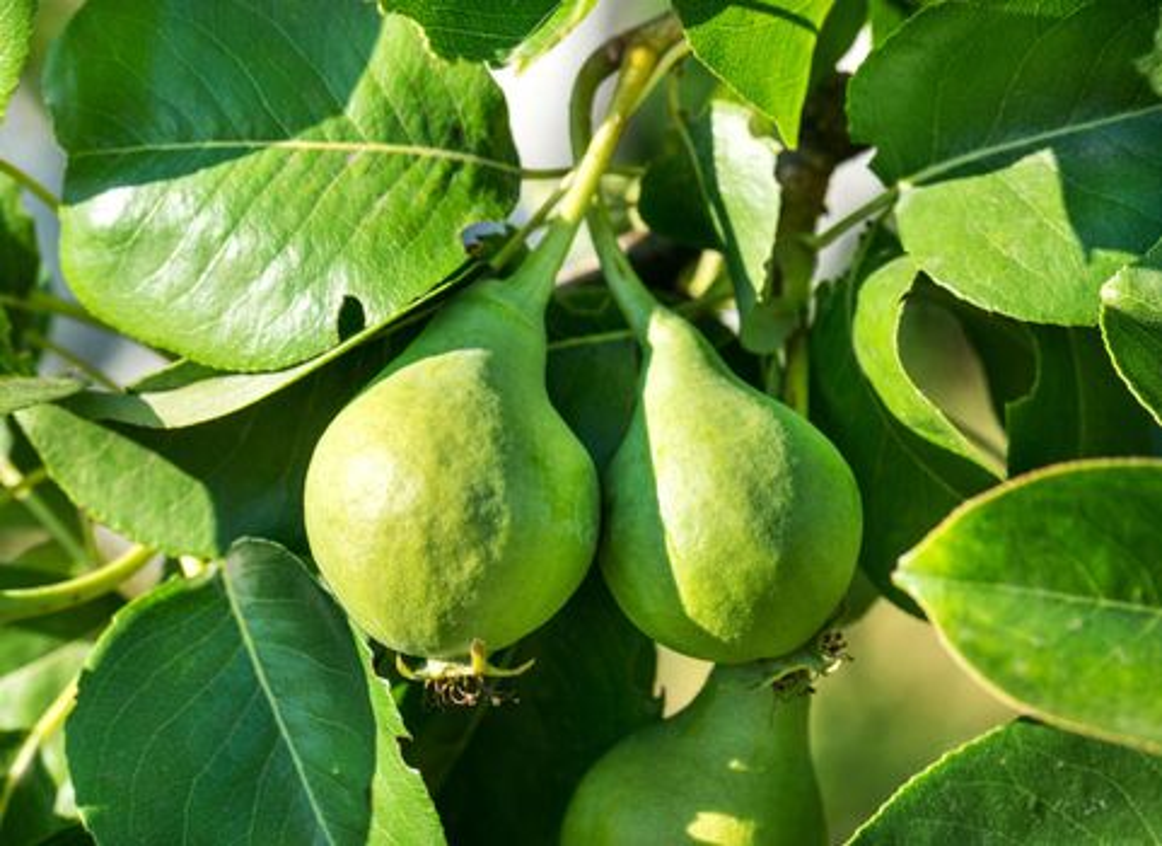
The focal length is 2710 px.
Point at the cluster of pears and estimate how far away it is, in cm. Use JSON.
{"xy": [527, 489], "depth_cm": 34.4}
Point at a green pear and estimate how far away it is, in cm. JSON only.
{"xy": [721, 501], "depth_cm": 34.6}
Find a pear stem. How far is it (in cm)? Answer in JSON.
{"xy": [597, 153], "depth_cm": 39.2}
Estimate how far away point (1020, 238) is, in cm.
37.3
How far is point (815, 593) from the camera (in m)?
0.349
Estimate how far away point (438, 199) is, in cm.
38.6
